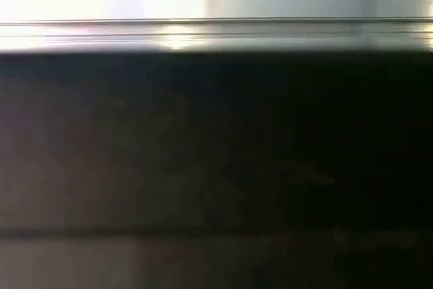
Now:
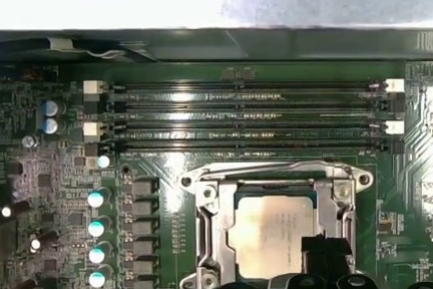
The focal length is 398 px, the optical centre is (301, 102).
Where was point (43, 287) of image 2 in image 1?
out of view
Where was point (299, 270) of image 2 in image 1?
out of view
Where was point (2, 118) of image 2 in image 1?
out of view
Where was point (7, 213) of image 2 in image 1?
out of view
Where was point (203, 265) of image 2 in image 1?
out of view
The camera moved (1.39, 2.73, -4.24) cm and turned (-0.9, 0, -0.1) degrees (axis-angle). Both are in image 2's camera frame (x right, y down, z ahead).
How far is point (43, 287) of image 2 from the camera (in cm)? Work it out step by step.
In image 1: out of view, so can't triangulate
Estimated depth: about 21.0 cm
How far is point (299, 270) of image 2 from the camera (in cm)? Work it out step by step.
In image 1: out of view, so can't triangulate
Estimated depth: about 20.7 cm
